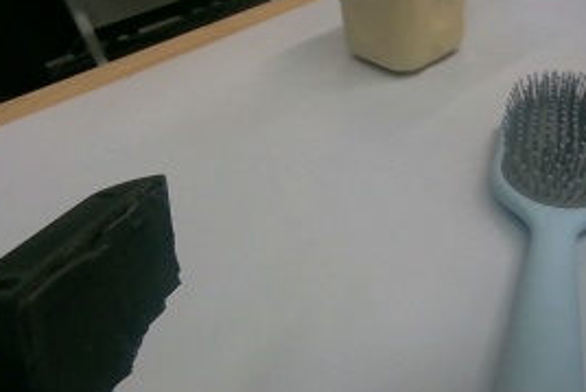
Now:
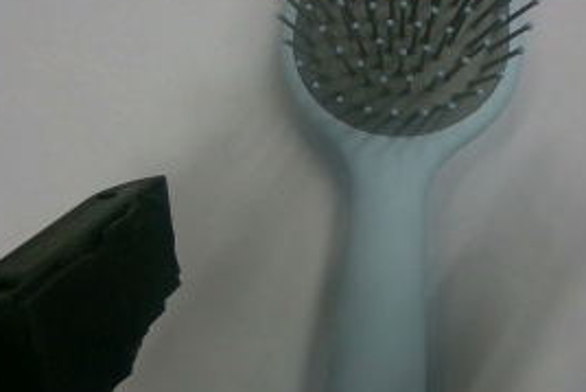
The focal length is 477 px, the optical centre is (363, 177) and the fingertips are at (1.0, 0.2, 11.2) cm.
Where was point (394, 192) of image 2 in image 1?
[557, 233]
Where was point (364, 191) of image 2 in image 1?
[538, 234]
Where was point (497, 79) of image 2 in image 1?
out of view
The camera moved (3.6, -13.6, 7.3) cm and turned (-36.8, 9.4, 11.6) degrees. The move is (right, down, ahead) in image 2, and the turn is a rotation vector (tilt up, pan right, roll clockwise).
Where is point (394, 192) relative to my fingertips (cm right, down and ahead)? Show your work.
Same point in image 1: (557, 233)
Lens distortion: small
Without the rotation = (557, 233) rotated by (36.8, -9.4, -11.6) degrees = (467, -132)
Disparity in y = -132 - 192 = -324 px
Pixels from centre = -132 - 177 = -309 px
Depth = (focal length * move down - pixels from centre * move ahead) / disparity = (477 * (-13.6) - (-309) * 7.3) / (-324) = (-6487.2 - (-2255.7)) / (-324) = -4231.5 / (-324) = 13.1 cm
Right of the camera = (x - centre x) * depth / focal length = (394 - 363) * 13.1 / 477 = 0.9 cm
Down from the camera = (y - centre y) * depth / focal length = (192 - 177) * 13.1 / 477 = 0.4 cm
From the fingertips = (right, down, depth) - fingertips = (0.9, 0.4, 13.1) - (1.0, 0.2, 11.2) = (-0.1, 0.2, 1.9) cm
Between the fingers? no
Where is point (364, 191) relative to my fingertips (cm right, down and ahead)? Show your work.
Same point in image 1: (538, 234)
Lens distortion: small
Without the rotation = (538, 234) rotated by (36.8, -9.4, -11.6) degrees = (447, -127)
Disparity in y = -127 - 191 = -318 px
Pixels from centre = -127 - 177 = -304 px
Depth = (focal length * move down - pixels from centre * move ahead) / disparity = (477 * (-13.6) - (-304) * 7.3) / (-318) = (-6487.2 - (-2219.2)) / (-318) = -4268 / (-318) = 13.4 cm
Right of the camera = (x - centre x) * depth / focal length = (364 - 363) * 13.4 / 477 = 0.0 cm
Down from the camera = (y - centre y) * depth / focal length = (191 - 177) * 13.4 / 477 = 0.4 cm
From the fingertips = (right, down, depth) - fingertips = (0.0, 0.4, 13.4) - (1.0, 0.2, 11.2) = (-1.0, 0.2, 2.2) cm
Between the fingers? no
